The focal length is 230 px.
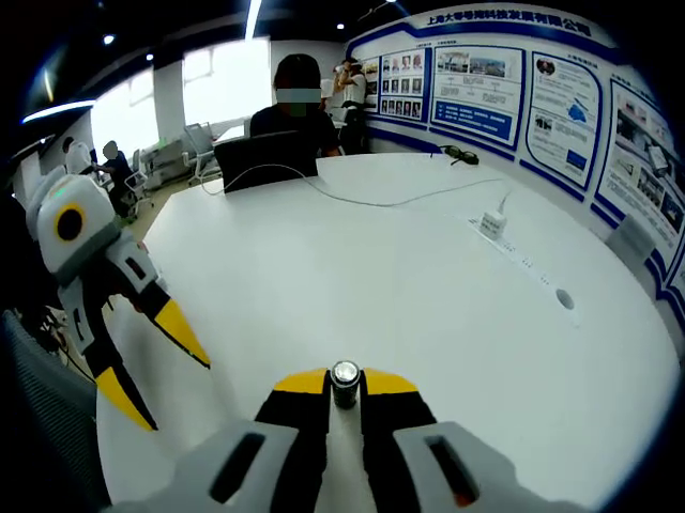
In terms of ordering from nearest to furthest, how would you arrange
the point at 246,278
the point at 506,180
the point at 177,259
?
the point at 246,278, the point at 177,259, the point at 506,180

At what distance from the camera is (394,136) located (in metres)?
3.007

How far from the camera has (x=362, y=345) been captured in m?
0.178

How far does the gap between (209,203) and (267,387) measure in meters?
0.420

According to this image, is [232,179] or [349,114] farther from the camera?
[349,114]

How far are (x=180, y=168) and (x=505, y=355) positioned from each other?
4.800m

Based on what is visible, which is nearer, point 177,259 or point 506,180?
point 177,259

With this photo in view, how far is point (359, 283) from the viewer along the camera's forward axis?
9.25 inches

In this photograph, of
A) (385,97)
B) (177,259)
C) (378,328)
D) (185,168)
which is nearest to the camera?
(378,328)

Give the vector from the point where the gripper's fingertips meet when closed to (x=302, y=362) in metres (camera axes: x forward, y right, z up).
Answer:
(0.040, -0.039, -0.017)

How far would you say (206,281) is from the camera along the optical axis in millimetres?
232

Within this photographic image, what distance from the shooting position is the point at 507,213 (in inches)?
15.63

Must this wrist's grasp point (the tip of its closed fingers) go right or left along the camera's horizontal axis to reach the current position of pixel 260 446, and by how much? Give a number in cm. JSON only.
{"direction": "left", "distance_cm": 2.9}

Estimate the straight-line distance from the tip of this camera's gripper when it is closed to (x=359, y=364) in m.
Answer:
0.044

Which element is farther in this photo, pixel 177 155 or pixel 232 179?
pixel 177 155

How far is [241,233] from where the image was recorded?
31.2 cm

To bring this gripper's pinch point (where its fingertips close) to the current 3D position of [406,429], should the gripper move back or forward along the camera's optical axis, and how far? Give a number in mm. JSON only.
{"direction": "back", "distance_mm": 72}

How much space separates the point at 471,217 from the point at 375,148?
3.821m

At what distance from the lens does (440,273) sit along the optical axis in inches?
9.78

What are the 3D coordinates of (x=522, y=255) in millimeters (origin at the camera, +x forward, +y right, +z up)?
(280, 281, 13)

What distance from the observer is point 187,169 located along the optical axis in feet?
10.515

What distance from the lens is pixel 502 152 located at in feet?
5.092

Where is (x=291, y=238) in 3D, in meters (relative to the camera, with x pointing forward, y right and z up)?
(0.300, -0.074, 0.035)

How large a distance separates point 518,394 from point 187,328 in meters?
0.257

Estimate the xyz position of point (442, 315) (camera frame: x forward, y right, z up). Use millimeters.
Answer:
(201, 93, -50)

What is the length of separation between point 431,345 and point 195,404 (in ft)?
0.675

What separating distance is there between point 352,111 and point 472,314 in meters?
2.338
